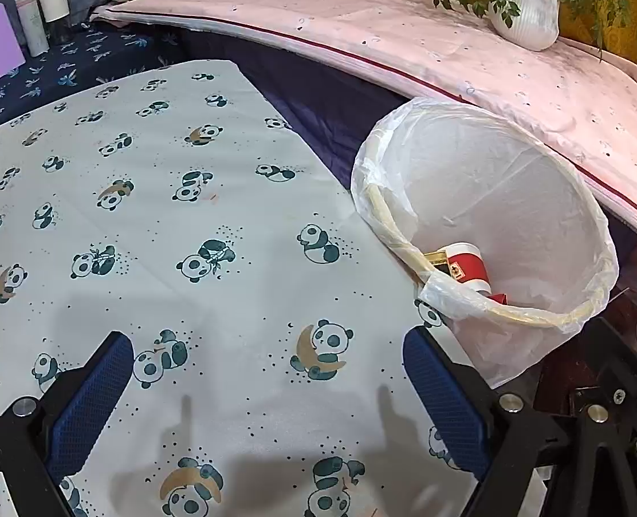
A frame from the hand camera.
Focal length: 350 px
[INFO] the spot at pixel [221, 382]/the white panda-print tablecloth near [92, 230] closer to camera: spot at pixel [221, 382]
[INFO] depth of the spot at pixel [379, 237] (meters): 0.235
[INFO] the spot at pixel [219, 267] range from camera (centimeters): 21.4
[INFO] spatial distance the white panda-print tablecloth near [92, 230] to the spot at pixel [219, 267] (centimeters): 10.8
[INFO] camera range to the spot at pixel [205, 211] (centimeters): 24.1
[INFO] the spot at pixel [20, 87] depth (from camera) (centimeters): 46.8
